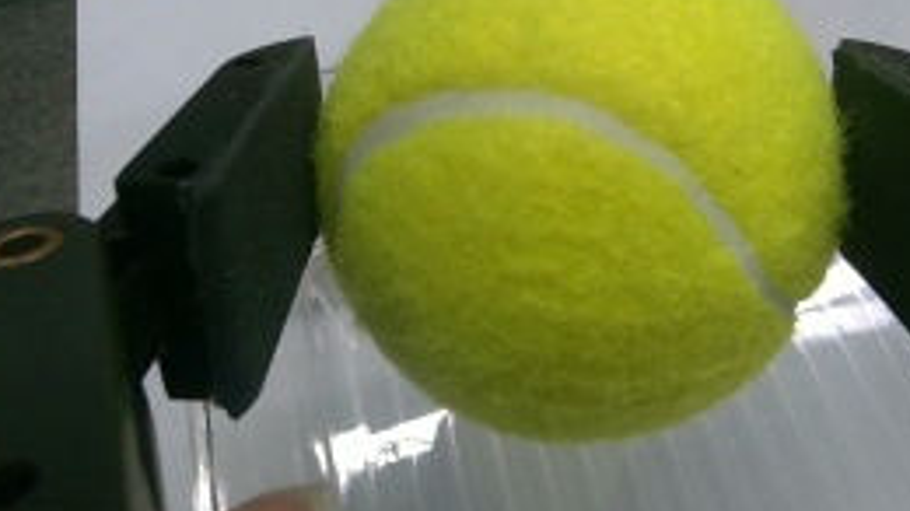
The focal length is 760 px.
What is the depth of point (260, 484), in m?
0.168
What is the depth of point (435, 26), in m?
0.072
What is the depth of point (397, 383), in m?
0.181
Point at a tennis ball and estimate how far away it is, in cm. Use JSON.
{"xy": [579, 148], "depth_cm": 6.5}
